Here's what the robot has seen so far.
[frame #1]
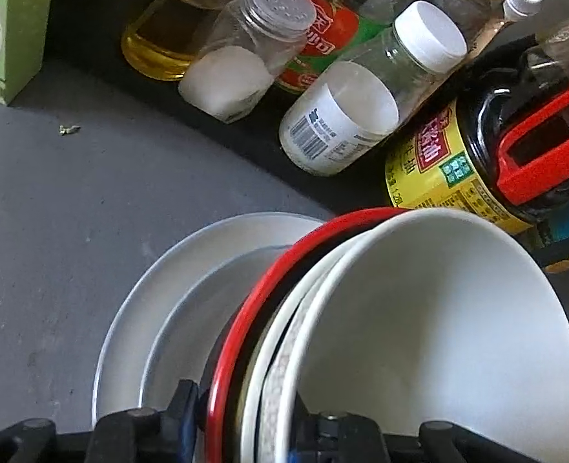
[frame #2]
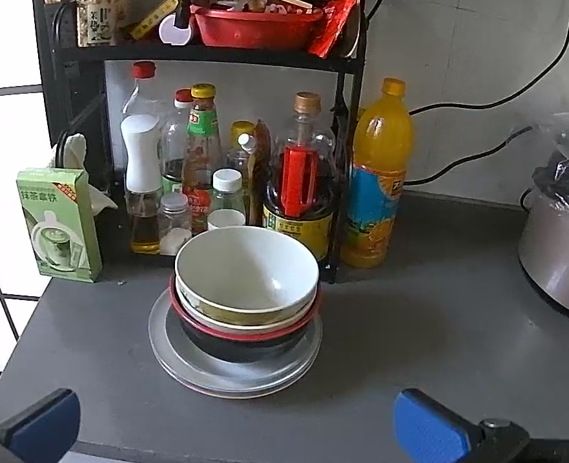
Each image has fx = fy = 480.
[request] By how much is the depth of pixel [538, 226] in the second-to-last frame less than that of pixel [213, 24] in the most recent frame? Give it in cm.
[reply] 21.1 centimetres
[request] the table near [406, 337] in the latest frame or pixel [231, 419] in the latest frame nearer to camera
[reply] pixel [231, 419] in the latest frame
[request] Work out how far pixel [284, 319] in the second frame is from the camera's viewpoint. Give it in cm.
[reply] 46.9 centimetres
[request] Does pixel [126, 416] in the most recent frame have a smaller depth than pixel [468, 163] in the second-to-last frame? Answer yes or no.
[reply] no
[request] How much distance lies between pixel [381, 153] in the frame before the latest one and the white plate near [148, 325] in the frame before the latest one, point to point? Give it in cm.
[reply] 21.7 centimetres
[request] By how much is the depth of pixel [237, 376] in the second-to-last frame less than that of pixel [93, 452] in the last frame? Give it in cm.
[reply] 32.9 centimetres
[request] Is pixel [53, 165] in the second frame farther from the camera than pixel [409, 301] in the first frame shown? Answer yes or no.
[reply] yes
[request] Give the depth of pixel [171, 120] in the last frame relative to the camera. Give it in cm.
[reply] 65.9 centimetres
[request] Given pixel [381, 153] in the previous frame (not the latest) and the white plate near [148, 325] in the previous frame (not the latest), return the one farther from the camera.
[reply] pixel [381, 153] in the previous frame (not the latest)
